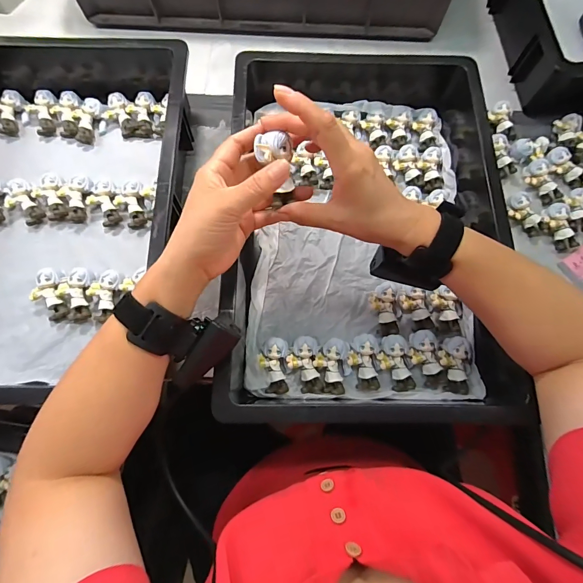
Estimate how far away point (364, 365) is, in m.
0.378
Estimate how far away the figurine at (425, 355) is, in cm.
39.1
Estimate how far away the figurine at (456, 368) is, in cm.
38.6
